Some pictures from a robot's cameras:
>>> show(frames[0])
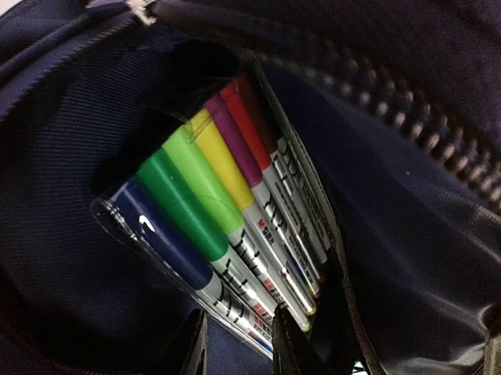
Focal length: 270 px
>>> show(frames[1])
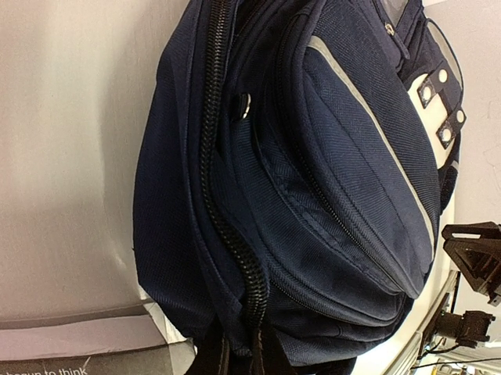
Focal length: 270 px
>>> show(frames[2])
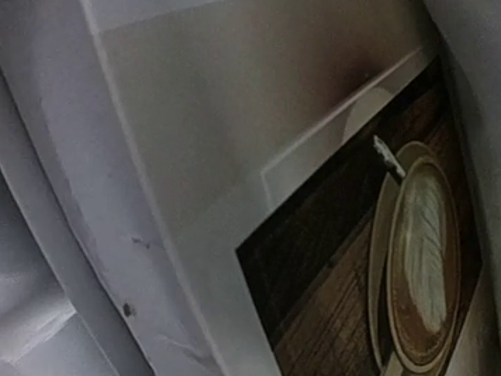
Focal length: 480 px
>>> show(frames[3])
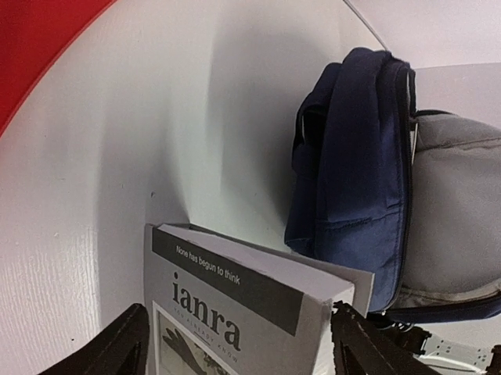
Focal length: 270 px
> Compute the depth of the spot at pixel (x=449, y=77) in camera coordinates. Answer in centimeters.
The camera is 62.4 cm from the spot at pixel (x=449, y=77).
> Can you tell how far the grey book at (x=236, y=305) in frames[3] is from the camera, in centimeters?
Somewhere near 11.8 cm.
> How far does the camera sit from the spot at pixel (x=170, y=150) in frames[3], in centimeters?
Around 20.3 cm.
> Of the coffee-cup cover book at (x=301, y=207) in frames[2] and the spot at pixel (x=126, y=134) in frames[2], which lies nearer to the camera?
The spot at pixel (x=126, y=134) in frames[2] sits closer.
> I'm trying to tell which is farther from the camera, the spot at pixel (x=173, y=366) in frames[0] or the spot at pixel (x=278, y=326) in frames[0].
I think the spot at pixel (x=278, y=326) in frames[0].
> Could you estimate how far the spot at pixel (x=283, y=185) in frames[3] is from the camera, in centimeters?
It's about 29.5 cm away.
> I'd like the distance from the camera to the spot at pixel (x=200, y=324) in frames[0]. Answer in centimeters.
About 7.9 cm.
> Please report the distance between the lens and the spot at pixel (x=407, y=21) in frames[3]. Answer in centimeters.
47.2 cm, roughly.
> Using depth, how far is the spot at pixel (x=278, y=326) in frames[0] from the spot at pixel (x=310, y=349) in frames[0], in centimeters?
The distance is about 2.3 cm.
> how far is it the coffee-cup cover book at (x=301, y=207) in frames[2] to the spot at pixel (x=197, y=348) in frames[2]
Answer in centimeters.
They're about 3.8 cm apart.
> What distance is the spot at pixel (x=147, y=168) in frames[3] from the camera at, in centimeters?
19.1 cm.
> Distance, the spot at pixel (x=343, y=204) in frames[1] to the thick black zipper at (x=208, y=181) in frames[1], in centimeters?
Straight line: 5.9 cm.
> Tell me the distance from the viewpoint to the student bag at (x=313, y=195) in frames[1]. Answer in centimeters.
Depth: 10.6 cm.
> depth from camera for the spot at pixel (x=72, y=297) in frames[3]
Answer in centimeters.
The depth is 15.2 cm.
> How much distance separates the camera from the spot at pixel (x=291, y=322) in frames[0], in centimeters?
It's about 7.9 cm away.
